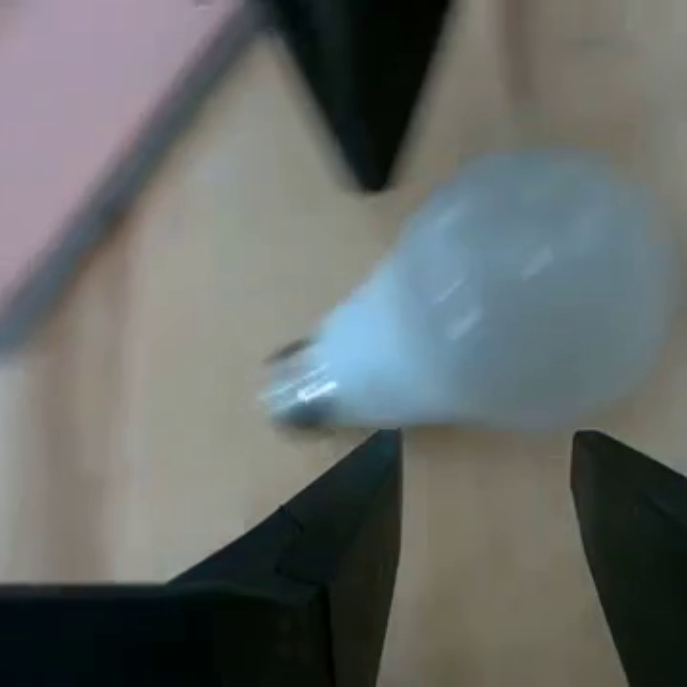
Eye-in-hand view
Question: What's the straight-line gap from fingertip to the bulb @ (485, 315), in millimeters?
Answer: 25 mm

